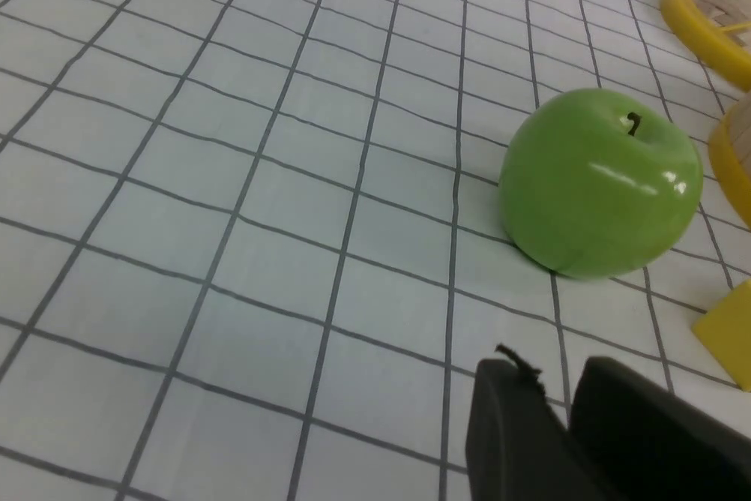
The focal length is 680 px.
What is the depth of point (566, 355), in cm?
27.1
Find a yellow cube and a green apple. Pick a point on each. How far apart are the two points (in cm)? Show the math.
Yellow cube: pixel (728, 329), depth ≈ 28.6 cm
Green apple: pixel (601, 173), depth ≈ 26.1 cm
Offset across the image ≈ 9.1 cm
Depth offset = 28.6 - 26.1 = 2.5 cm
Total distance = sqrt(offset across the image^2 + depth offset^2) = sqrt(9.1^2 + 2.5^2) = 9.4 cm
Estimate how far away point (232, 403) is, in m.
0.219
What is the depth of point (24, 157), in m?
0.266
